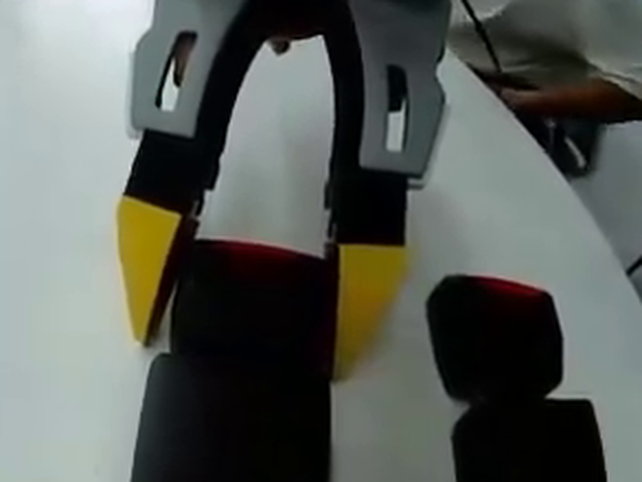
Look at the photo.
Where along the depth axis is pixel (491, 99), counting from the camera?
407 millimeters
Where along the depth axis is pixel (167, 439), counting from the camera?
97 millimeters
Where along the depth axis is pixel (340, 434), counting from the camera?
144 millimeters
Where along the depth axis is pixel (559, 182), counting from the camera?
325 millimeters
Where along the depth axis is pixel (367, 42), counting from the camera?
141 millimeters
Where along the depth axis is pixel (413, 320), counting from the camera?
187 millimeters
